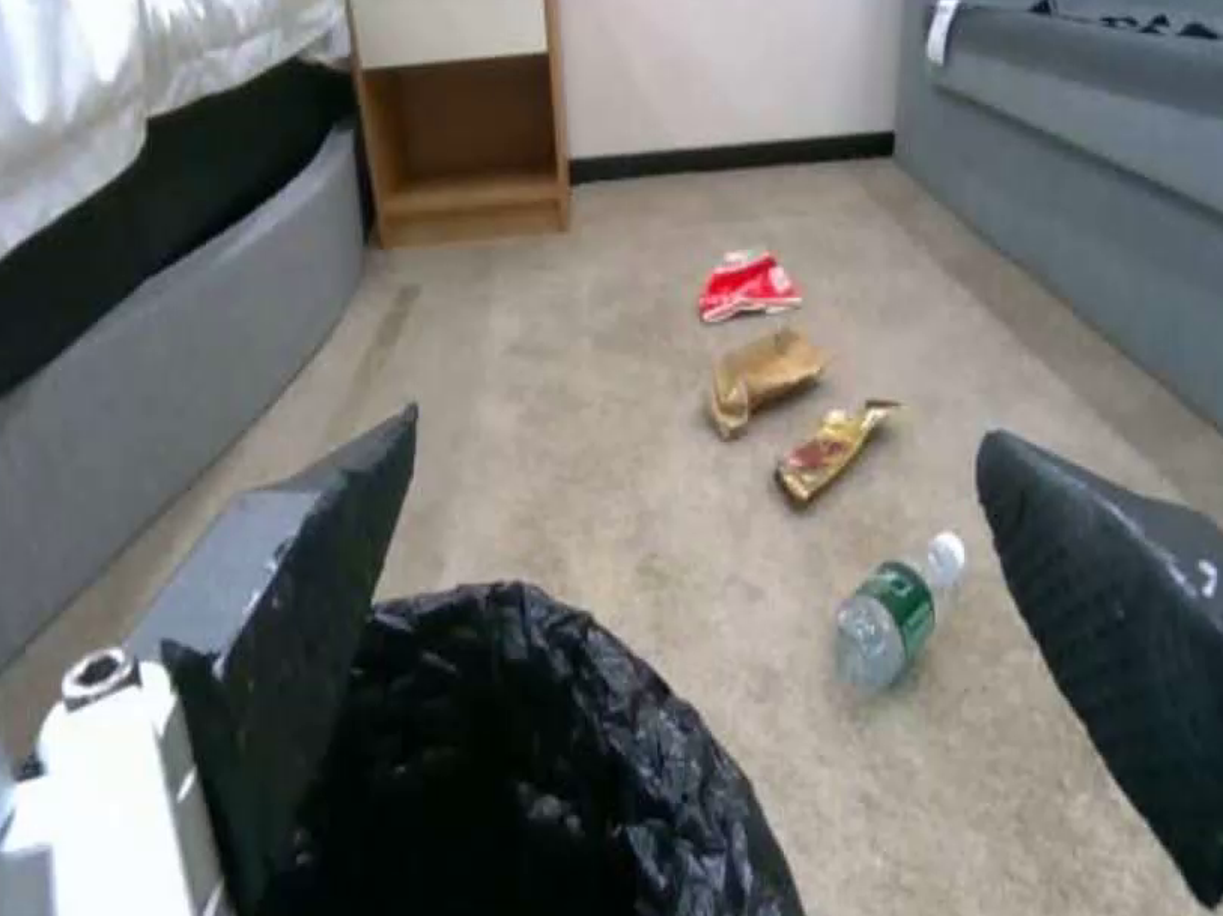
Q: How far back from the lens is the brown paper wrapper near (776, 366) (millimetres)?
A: Looks like 951 millimetres.
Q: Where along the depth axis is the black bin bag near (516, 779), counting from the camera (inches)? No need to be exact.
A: It's 11 inches away.
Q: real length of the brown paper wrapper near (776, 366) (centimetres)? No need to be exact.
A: Roughly 16 centimetres.
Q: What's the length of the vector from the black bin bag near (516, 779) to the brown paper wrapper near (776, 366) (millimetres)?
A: About 738 millimetres.
